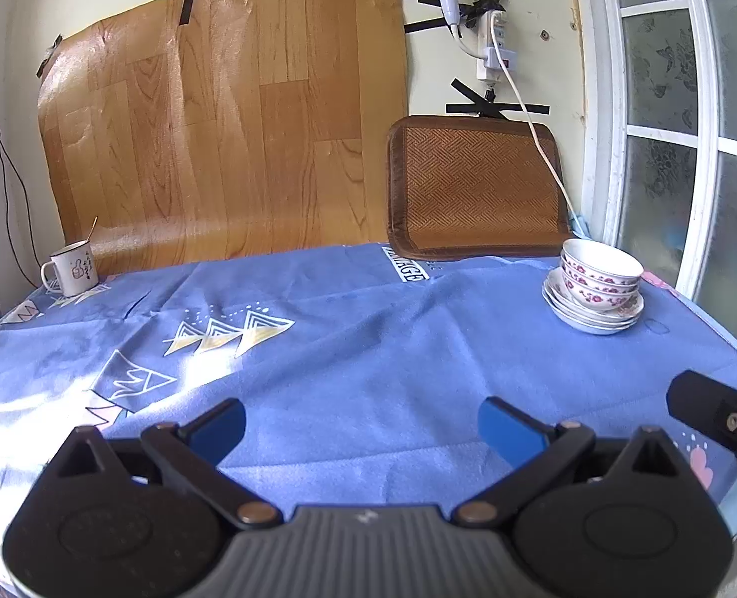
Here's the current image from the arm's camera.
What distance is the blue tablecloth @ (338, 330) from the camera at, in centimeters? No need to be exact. 36 centimeters
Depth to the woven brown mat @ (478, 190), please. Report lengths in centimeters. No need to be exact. 66 centimeters
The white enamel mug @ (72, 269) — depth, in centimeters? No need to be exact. 50 centimeters
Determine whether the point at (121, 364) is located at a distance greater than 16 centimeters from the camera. yes
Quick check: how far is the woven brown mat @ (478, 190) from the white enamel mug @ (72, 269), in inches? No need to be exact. 30 inches
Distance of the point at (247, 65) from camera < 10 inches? no
